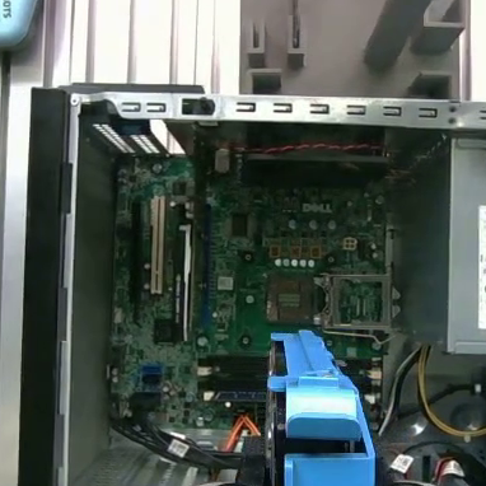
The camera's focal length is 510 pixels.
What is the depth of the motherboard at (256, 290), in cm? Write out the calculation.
Actual span: about 24.4 cm
Opposite edges: (115, 285), (392, 295)
Span in the image = sqrt((392 - 115)^2 + (295 - 285)^2) = 277 px
Distance = focal length * actual span / span in the image = 510 * 24.4 / 277 = 44.9 cm
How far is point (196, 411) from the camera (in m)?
0.449
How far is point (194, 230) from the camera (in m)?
0.385
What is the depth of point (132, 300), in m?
0.446
